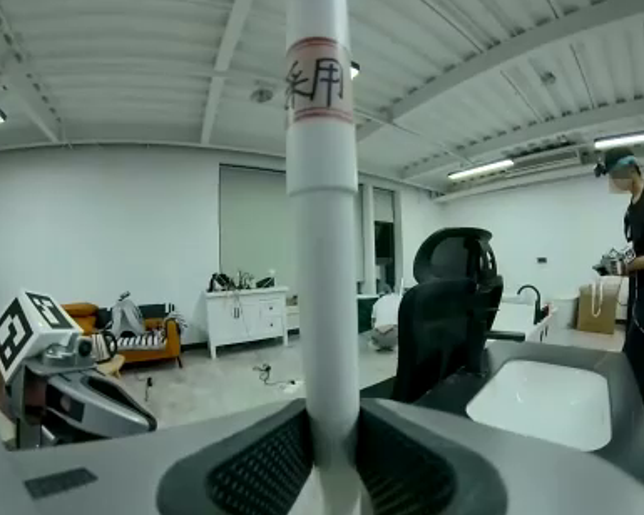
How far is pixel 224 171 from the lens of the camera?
3.26 meters

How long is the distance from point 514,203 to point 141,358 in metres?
5.90

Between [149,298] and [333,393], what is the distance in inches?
132.08

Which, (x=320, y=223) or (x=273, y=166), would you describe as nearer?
(x=320, y=223)

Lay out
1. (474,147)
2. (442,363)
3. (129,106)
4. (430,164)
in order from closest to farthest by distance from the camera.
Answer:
(442,363)
(129,106)
(474,147)
(430,164)

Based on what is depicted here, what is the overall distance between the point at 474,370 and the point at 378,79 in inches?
103.76

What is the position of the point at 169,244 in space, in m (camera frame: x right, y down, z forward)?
(-1.853, -0.169, 2.858)

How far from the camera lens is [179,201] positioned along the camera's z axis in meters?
2.94

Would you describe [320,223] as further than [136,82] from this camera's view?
No

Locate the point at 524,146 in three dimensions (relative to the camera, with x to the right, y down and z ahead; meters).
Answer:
(3.059, -1.764, 3.060)

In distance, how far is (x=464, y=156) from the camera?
3.48 meters

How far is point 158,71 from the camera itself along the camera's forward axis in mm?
1798

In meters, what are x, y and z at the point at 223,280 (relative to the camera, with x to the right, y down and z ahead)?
(-1.158, 0.257, 2.870)

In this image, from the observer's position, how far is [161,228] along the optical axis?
111.00 inches

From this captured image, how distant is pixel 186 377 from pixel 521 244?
5.31 m

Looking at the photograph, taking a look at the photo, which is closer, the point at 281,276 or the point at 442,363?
the point at 442,363

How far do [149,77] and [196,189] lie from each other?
1439 mm

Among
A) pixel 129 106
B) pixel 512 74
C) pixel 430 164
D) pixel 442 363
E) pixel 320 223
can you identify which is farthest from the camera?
pixel 430 164

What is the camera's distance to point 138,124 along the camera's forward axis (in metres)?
2.52

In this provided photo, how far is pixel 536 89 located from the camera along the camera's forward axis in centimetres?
190.6

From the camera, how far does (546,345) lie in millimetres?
688

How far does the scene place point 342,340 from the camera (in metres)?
0.08

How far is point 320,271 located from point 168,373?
2843 mm
